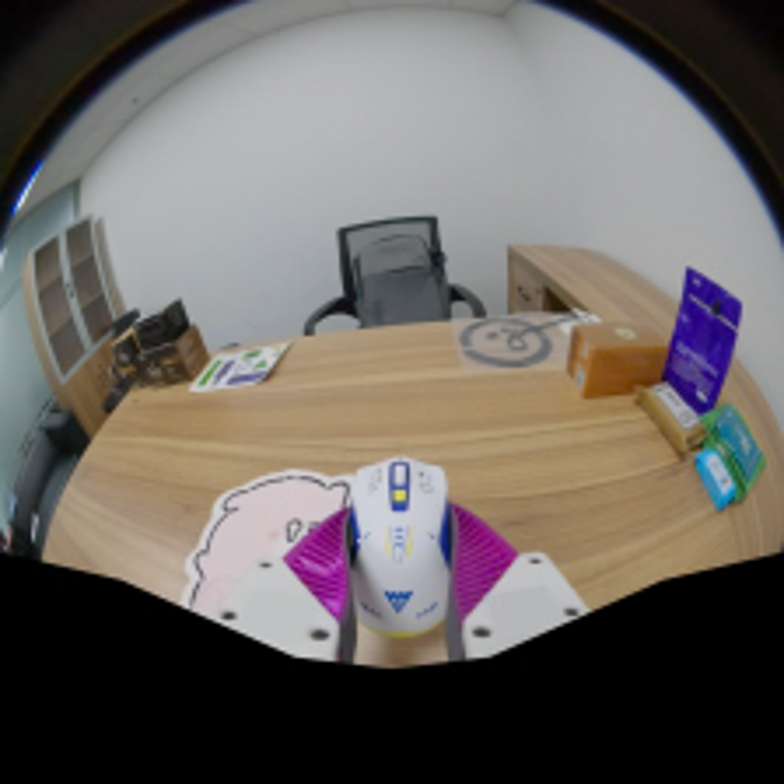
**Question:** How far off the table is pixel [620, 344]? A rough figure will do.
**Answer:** It's 0.08 m up.

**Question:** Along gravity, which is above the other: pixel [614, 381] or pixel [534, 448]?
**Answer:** It's pixel [614, 381].

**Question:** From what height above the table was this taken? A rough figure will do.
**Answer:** The camera is at 0.25 m.

